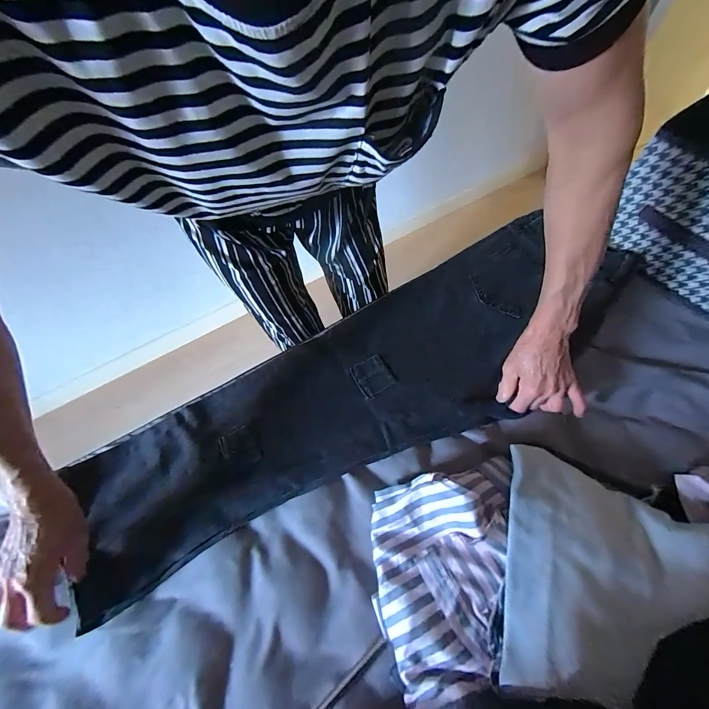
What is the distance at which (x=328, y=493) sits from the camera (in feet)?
1.406

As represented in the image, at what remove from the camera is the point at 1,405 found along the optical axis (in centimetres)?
28.8

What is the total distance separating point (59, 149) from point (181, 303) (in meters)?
1.102

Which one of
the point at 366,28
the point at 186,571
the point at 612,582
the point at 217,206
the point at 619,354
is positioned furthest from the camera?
the point at 619,354

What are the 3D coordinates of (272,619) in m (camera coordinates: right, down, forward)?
(-0.098, 0.319, 0.374)

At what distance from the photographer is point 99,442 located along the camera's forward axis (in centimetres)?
105.0

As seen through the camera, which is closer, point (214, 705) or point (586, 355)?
point (214, 705)

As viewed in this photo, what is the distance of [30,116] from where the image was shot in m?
0.158

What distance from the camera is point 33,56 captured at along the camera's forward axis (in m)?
0.149

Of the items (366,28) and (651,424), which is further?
(651,424)

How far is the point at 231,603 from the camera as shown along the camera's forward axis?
1.262ft

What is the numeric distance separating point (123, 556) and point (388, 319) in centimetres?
52.0

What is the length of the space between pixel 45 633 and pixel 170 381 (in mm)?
884

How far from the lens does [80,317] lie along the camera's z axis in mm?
897

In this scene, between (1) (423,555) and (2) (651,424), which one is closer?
(1) (423,555)

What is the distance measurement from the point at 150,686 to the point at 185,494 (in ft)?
0.656

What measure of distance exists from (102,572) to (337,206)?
601 mm

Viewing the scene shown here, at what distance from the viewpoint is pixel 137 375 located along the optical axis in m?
1.159

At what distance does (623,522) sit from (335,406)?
0.378 meters

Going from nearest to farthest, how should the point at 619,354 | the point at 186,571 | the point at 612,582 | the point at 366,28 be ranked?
the point at 366,28 < the point at 612,582 < the point at 186,571 < the point at 619,354

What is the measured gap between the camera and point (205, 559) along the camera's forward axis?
40.4 cm

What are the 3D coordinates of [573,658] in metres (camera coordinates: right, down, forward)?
(0.192, 0.266, 0.272)

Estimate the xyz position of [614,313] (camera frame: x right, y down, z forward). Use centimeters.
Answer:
(45.9, -7.3, 54.8)
